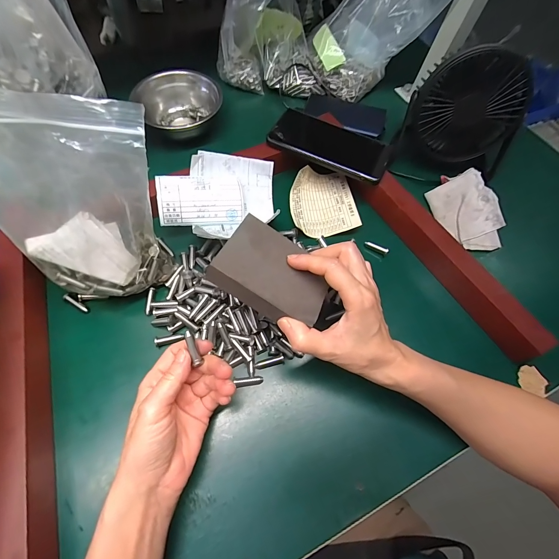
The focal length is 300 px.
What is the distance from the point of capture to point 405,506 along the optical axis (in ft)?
1.336

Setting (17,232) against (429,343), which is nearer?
(17,232)

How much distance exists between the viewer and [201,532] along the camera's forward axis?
0.798ft

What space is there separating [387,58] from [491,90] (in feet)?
0.602

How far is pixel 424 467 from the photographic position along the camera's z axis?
0.886 ft

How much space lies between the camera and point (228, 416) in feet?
0.937

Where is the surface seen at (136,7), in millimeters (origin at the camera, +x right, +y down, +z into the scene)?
(-266, -503, 552)

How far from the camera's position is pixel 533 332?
29.9 cm

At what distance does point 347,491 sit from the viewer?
10.37 inches

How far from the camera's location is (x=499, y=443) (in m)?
0.251

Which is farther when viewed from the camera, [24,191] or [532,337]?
[532,337]

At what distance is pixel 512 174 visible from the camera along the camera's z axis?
24.64 inches

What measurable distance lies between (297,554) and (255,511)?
4.5 cm

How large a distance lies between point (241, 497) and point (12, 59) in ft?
1.386

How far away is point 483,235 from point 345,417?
0.983ft

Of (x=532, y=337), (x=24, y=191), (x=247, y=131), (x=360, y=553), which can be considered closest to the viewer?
(x=24, y=191)

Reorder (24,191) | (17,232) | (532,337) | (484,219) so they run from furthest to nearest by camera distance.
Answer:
(484,219) > (532,337) > (17,232) > (24,191)

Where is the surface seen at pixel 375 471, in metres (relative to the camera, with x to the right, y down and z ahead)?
(0.087, 0.175, 0.271)

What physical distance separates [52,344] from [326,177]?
1.311 ft

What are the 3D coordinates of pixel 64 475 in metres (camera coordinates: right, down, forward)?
(-0.190, 0.173, 0.254)

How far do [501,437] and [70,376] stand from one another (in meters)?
0.398

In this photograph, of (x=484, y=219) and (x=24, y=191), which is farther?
(x=484, y=219)

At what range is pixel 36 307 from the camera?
30.4 centimetres
